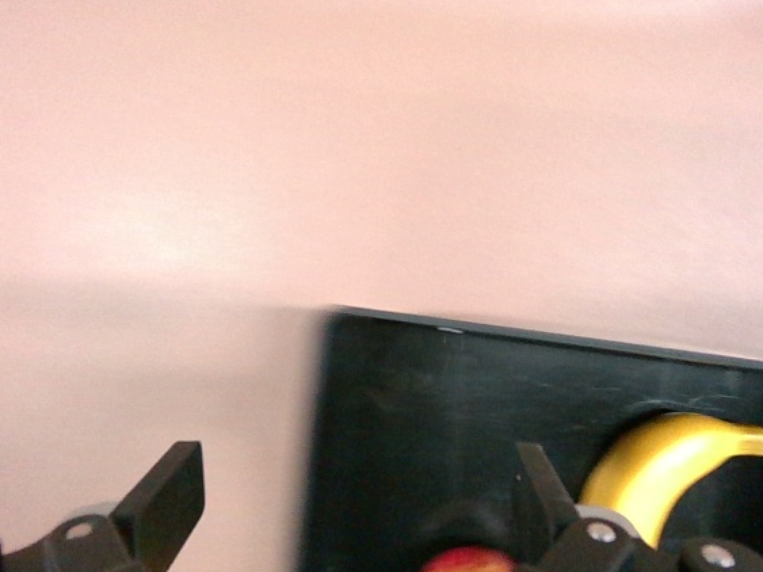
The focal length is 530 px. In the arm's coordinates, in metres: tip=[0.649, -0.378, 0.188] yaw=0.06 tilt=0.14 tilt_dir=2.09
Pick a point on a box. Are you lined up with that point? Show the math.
Box: pixel (495, 389)
Going straight down, the gripper lands at: (393, 376)
Error right in the picture ≈ 0.068 m
Error up in the picture ≈ -0.009 m
Picture right, in the arm's axes = (cos(yaw), sin(yaw)) = (cos(0.06), sin(0.06)) = (0.998, 0.060)
Picture up, in the arm's axes = (-sin(yaw), cos(yaw)) = (-0.060, 0.998)
Move = error right × picture right + error up × picture up = 0.068 × (0.998, 0.060) + (-0.009) × (-0.060, 0.998) = (0.068, -0.005) m
Goal = tip + move = (0.649, -0.378) + (0.068, -0.005) = (0.717, -0.383) m
Length of the move = √(0.068² + (-0.005)²) = 0.068 m
Lined up (within 0.02 m)? 0.068 ≥ 0.02, so no
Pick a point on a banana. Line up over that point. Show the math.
Banana: pixel (664, 464)
Going straight down, the gripper lands at: (393, 376)
Error right in the picture ≈ 0.158 m
Error up in the picture ≈ -0.047 m
Picture right, in the arm's axes = (cos(yaw), sin(yaw)) = (cos(0.06), sin(0.06)) = (0.998, 0.060)
Picture up, in the arm's axes = (-sin(yaw), cos(yaw)) = (-0.060, 0.998)
Move = error right × picture right + error up × picture up = 0.158 × (0.998, 0.060) + (-0.047) × (-0.060, 0.998) = (0.161, -0.037) m
Goal = tip + move = (0.649, -0.378) + (0.161, -0.037) = (0.810, -0.415) m
Length of the move = √(0.161² + (-0.037)²) = 0.165 m
Lined up before the move (within 0.02 m)? 0.165 ≥ 0.02, so no
